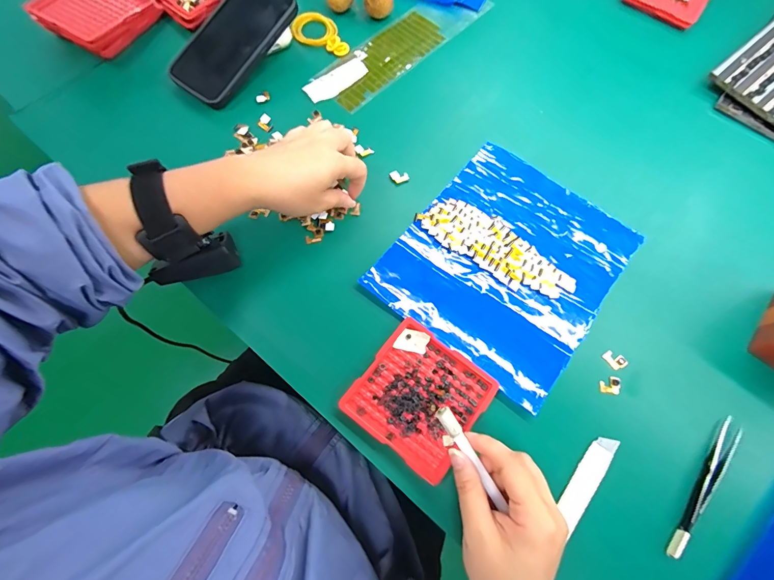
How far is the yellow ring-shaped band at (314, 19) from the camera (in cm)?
48.1
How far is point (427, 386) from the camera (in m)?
0.319
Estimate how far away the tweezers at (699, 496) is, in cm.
30.7
